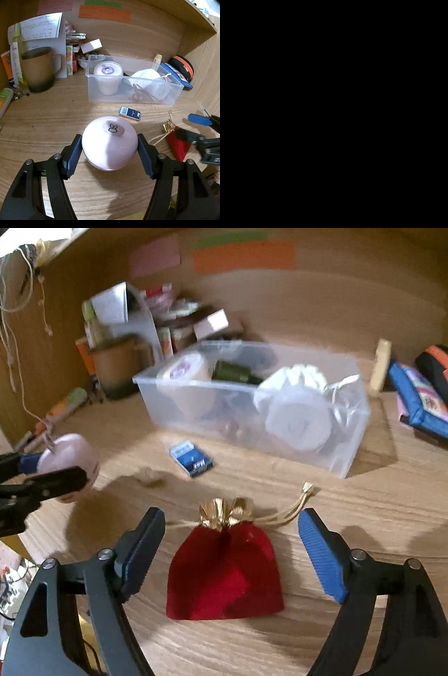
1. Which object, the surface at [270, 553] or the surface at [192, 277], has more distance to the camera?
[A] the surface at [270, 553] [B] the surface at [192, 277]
[B] the surface at [192, 277]
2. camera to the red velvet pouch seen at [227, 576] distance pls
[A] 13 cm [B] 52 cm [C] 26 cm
[A] 13 cm
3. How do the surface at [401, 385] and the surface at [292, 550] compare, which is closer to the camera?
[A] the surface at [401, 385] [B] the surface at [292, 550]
[B] the surface at [292, 550]
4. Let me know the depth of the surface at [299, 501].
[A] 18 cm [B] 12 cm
[A] 18 cm
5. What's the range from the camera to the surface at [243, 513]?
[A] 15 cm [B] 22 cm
[A] 15 cm
